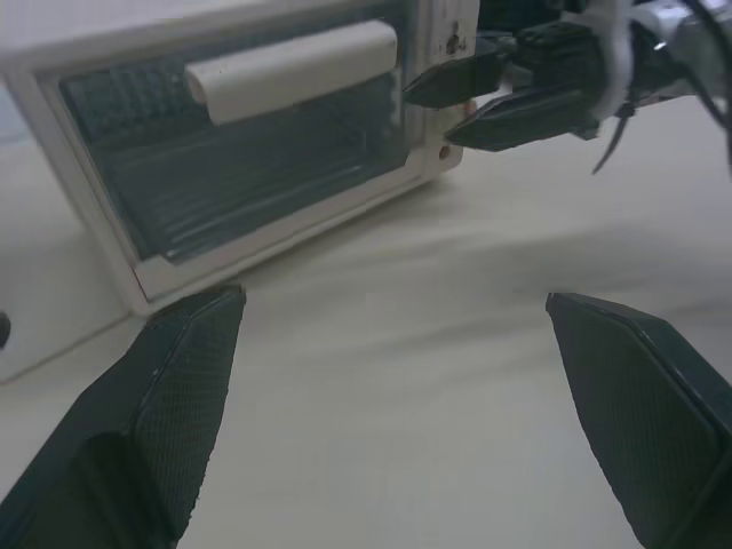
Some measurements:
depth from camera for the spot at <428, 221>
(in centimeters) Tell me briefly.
The camera is 39.6 centimeters from the spot at <428, 221>.
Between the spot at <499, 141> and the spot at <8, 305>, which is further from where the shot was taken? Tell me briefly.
The spot at <8, 305> is deeper.
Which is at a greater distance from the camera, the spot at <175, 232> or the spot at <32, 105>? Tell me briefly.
The more distant is the spot at <175, 232>.
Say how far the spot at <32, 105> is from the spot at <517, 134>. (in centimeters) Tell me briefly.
About 24.0 centimeters.
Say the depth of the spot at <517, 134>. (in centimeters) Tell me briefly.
Roughly 25.0 centimeters.
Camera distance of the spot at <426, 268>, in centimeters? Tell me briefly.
The spot at <426, 268> sits about 35.0 centimeters away.
